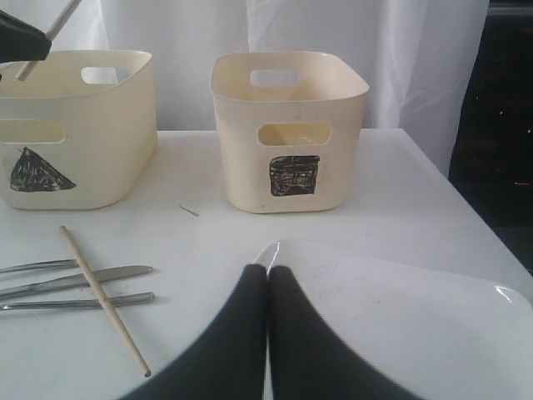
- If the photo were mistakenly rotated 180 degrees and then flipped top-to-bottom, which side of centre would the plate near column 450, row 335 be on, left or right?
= left
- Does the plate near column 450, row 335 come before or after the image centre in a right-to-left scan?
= before
